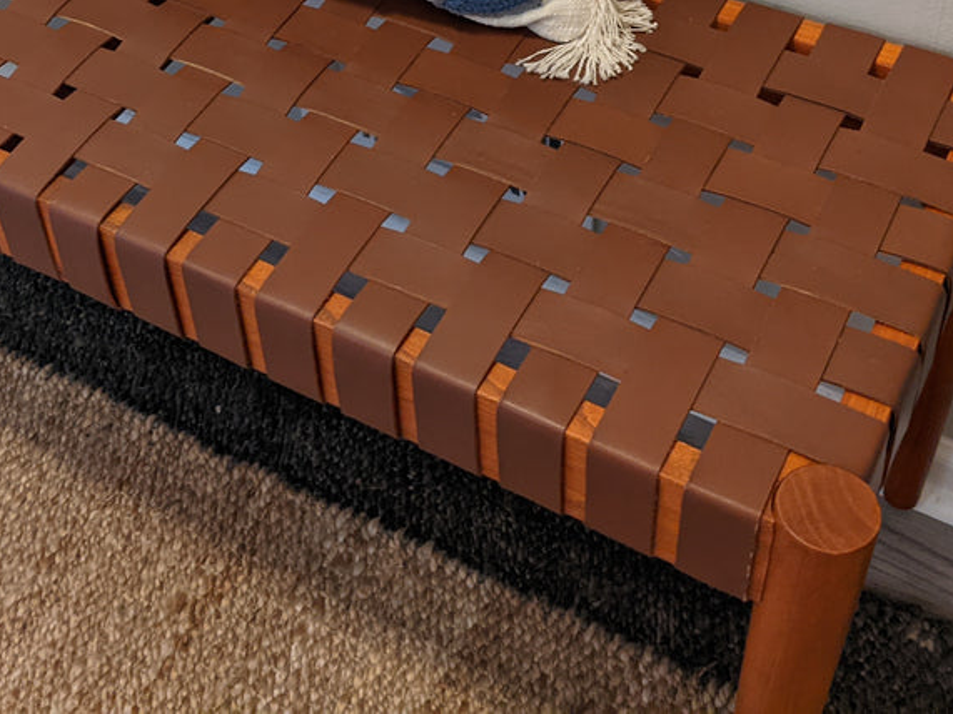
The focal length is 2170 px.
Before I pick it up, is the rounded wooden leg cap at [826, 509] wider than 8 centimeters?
no
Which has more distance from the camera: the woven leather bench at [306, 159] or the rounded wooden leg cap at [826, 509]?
Looks like the woven leather bench.
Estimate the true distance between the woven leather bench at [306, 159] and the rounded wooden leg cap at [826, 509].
Approximately 15.9 inches.
